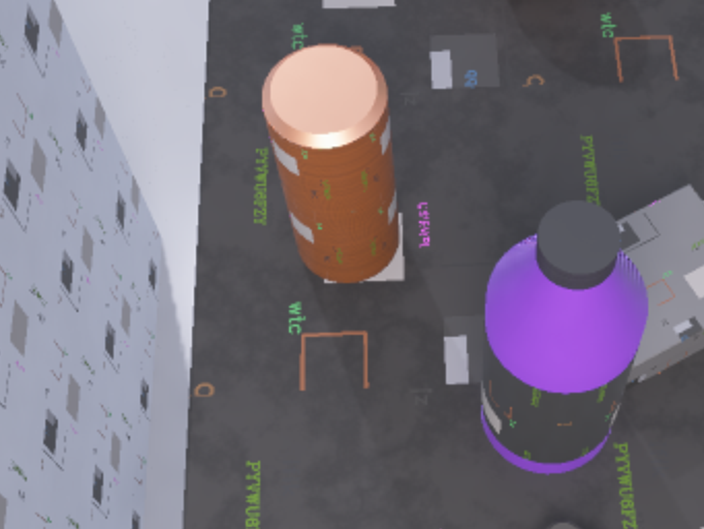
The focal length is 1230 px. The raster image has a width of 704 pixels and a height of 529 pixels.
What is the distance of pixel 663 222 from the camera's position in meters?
0.60

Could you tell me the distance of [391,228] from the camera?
60.2cm

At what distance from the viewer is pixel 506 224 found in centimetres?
63.8

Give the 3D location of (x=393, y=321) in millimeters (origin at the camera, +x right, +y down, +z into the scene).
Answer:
(21, 29, 617)

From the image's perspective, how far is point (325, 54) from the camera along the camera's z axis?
0.53 meters

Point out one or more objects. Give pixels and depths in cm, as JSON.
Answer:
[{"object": "bottle", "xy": [560, 339], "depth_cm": 45.7}, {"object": "can", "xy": [335, 160], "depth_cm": 52.2}]

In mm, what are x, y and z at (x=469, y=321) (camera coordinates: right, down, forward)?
(59, 29, 614)

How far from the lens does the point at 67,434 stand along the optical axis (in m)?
1.25

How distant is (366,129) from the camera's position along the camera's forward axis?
51.5 cm

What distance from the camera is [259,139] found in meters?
0.67

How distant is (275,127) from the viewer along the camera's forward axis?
0.52 meters
